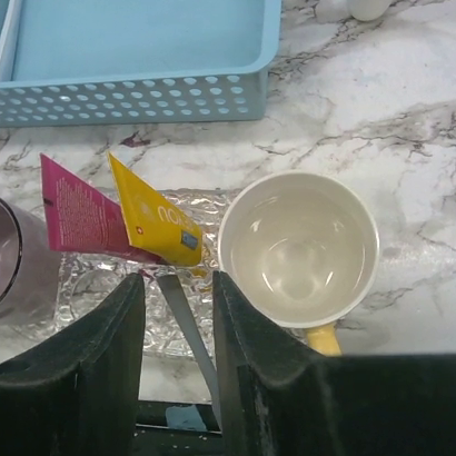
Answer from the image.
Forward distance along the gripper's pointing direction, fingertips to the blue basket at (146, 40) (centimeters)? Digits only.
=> 30.4
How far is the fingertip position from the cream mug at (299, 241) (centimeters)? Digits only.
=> 18.1
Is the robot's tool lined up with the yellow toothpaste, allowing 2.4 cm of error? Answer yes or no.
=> No
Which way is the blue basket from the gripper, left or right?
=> left
